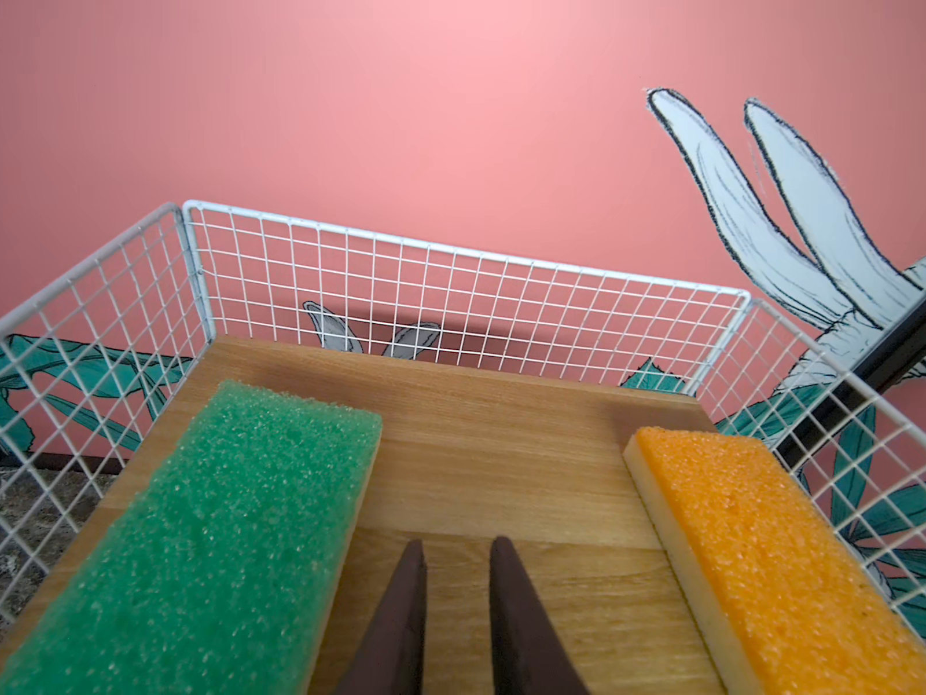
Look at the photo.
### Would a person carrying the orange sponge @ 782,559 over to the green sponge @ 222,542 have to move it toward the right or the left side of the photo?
left

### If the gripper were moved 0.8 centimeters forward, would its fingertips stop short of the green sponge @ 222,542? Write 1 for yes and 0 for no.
1

